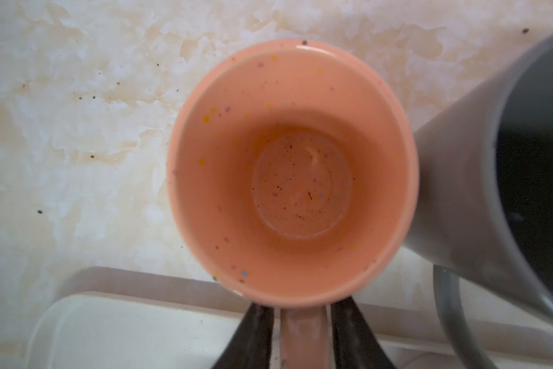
Question: Would the hand remain short of the orange speckled mug seen at <291, 173> following a 40 mm forward move along its axis?
(A) No
(B) Yes
Answer: (B) Yes

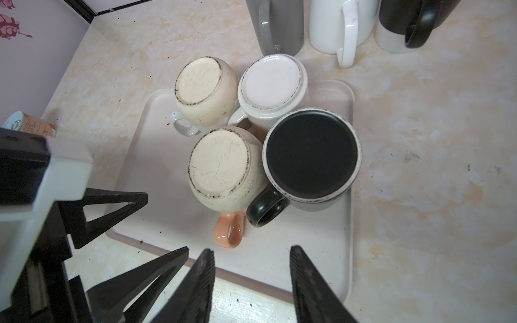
Question: Would the hand remain short of the tray seen at <318, 224> following a 50 mm forward move along its axis?
(A) No
(B) Yes
Answer: (B) Yes

